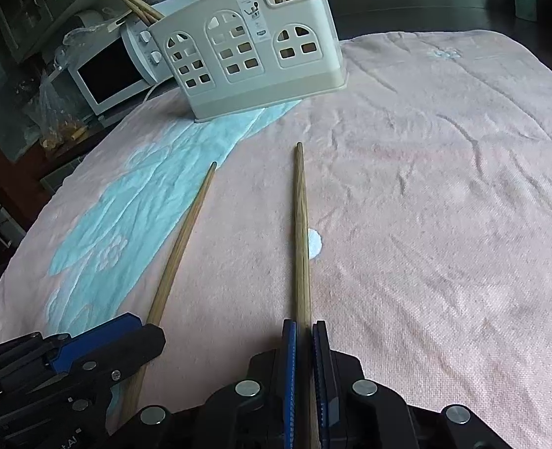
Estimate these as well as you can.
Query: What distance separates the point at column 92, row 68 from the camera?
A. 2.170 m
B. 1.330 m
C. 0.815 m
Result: C
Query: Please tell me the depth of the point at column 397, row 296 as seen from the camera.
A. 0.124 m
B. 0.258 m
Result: A
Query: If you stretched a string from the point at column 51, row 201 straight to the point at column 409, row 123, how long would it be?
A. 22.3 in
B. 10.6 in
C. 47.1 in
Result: A
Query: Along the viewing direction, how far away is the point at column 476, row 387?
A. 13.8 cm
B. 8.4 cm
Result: B
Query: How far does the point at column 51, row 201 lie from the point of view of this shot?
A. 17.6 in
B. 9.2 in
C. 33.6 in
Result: A
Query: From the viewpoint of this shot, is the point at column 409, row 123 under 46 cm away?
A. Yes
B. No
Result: A
